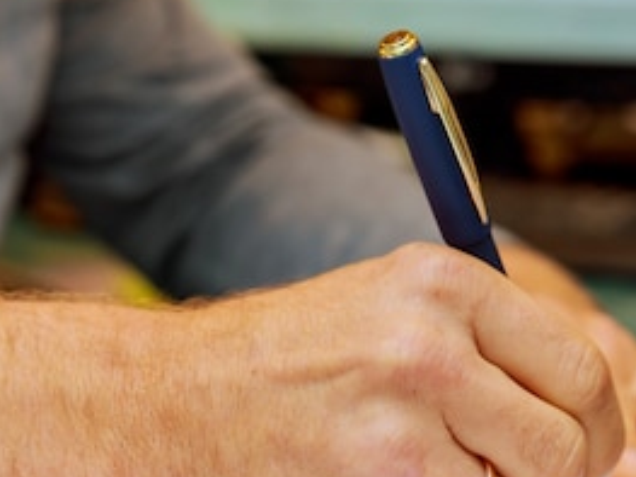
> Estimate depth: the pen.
29.4 inches
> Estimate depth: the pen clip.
29.5 inches
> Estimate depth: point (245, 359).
29.3 inches
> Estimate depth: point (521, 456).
29.1 inches
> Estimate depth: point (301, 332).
29.3 inches
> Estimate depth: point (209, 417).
29.3 inches
